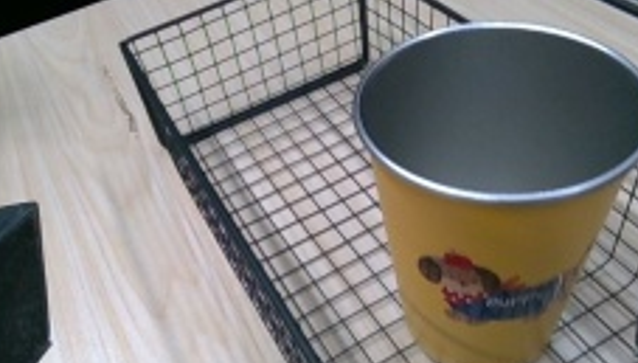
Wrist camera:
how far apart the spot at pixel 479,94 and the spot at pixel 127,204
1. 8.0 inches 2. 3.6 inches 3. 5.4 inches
1. 8.0 inches
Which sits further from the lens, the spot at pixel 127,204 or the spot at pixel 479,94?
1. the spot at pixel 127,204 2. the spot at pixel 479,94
1. the spot at pixel 127,204
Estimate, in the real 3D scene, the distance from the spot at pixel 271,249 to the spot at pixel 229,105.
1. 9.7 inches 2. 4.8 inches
2. 4.8 inches
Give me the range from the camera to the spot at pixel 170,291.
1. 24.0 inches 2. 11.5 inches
2. 11.5 inches
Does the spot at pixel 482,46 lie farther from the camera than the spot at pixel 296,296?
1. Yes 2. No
2. No
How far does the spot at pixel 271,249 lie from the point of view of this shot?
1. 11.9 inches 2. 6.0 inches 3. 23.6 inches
1. 11.9 inches
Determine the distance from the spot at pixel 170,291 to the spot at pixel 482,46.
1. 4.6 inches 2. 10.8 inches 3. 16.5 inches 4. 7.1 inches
4. 7.1 inches
